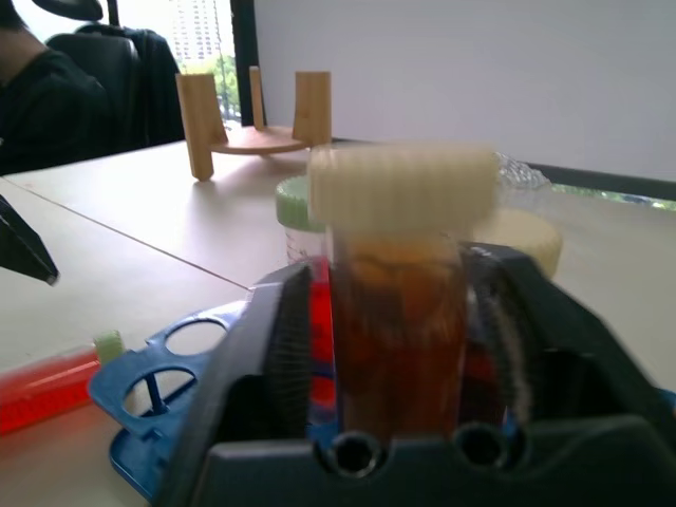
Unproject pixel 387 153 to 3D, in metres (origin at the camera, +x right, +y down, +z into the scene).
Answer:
(0.011, -0.019, 0.081)

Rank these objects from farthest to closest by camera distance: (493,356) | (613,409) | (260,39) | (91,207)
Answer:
(260,39), (91,207), (493,356), (613,409)

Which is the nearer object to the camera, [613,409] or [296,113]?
[613,409]

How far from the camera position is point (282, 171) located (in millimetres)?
614

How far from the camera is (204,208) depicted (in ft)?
1.536

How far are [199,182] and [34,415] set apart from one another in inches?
15.68

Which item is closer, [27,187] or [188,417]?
[188,417]

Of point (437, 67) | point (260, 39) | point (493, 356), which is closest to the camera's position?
point (493, 356)

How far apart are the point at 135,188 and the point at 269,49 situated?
1.667ft

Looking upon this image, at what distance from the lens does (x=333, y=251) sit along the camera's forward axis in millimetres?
93

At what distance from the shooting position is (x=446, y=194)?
0.077m

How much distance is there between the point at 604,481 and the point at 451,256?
0.154 ft

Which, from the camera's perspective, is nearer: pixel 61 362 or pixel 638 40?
pixel 61 362

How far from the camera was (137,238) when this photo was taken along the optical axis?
391mm

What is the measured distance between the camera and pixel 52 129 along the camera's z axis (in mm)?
908

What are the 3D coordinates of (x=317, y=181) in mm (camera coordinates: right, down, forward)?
(-3, -15, 87)

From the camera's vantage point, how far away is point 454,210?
0.258ft

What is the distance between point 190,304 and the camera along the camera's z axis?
0.294 m

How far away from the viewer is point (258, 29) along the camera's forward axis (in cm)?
87.0

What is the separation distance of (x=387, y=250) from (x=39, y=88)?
1.079m

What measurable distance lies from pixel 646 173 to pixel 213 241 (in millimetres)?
559

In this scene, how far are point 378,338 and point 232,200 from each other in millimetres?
431

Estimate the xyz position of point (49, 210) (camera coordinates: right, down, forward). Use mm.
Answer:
(-305, -46, 444)
